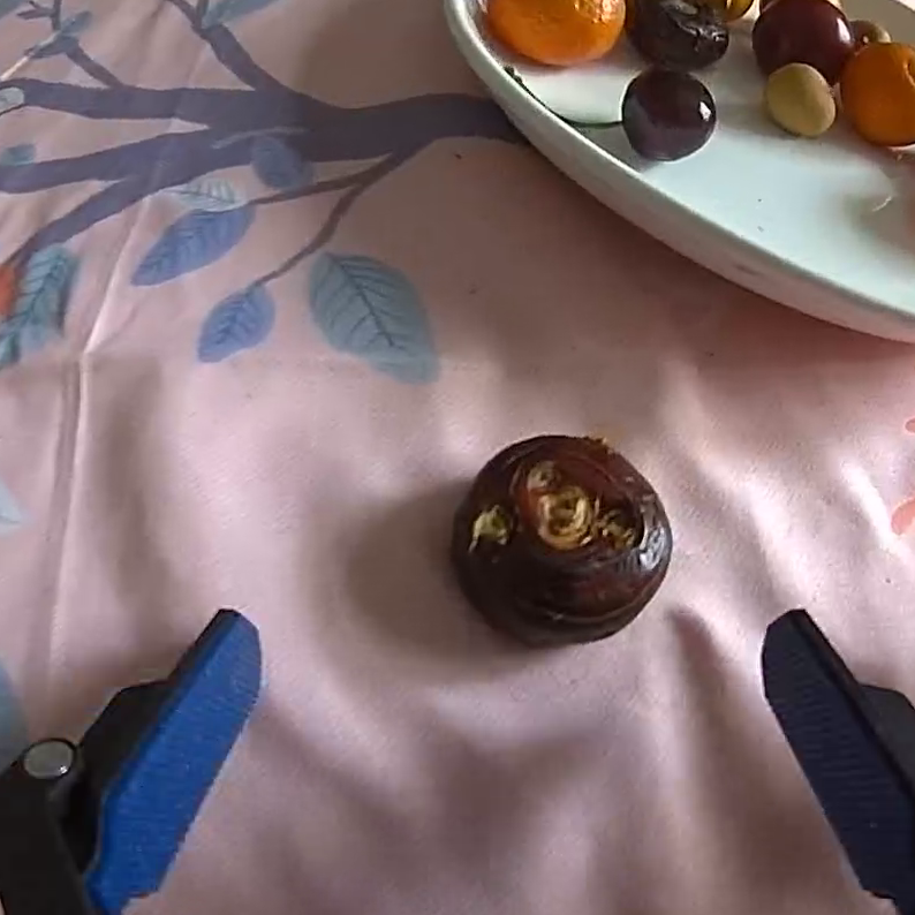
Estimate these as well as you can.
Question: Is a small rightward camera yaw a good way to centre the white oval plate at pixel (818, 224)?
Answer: Yes.

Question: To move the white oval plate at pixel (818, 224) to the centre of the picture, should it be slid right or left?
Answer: Left.

